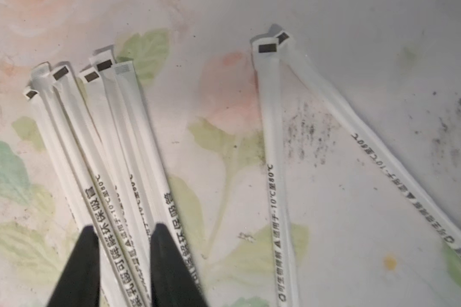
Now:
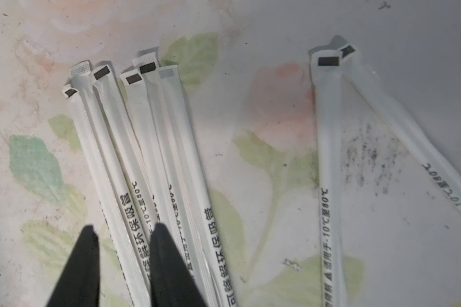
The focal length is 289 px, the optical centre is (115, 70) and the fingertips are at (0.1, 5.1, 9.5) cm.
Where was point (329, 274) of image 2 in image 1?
[278, 242]
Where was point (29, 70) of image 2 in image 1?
out of view
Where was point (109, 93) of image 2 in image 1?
[69, 92]
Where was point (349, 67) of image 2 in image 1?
[285, 52]
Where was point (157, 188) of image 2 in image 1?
[119, 179]
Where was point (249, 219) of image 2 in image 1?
[206, 200]
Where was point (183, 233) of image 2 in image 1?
[146, 219]
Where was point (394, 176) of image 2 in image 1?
[329, 147]
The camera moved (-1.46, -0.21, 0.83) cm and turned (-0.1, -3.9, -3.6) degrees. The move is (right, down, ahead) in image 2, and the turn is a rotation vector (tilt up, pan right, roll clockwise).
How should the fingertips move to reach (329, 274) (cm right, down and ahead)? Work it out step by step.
Same point in image 1: (278, 242)
Lens distortion: small
Without the rotation = (278, 242) rotated by (0.1, 3.9, 3.6) degrees = (293, 259)
Shift in x = 293 - 329 = -36 px
Pixels from centre = 293 - 115 = 178 px
Depth = (focal length × move right - pixels from centre × move ahead) / shift = (289 × (-1.46) - 178 × 0.83) / (-36) = (-421.94 - 147.74) / (-36) = -569.68 / (-36) = 15.8 cm
Right of the camera ≈ 11.7 cm
Down from the camera ≈ 10.4 cm
From the fingertips = (right, down, depth) - fingertips = (11.7, 10.4, 15.8) - (0.1, 5.1, 9.5) = (11.6, 5.3, 6.3) cm
Would closing now pinch that exact spot? no
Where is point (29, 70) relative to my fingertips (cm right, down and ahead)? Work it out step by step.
Same point in image 1: out of view, so can't triangulate
Estimated depth ≈ 20.1 cm
Right of the camera = (x - centre x) × depth / focal length = (29 - 115) × 20.1 / 289 = -6.0 cm
Down from the camera = (y - centre y) × depth / focal length = (70 - 70) × 20.1 / 289 = 0.0 cm
From the fingertips = (right, down, depth) - fingertips = (-6.0, 0.0, 20.1) - (0.1, 5.1, 9.5) = (-6.1, -5.1, 10.6) cm
Would closing now pinch that exact spot? no
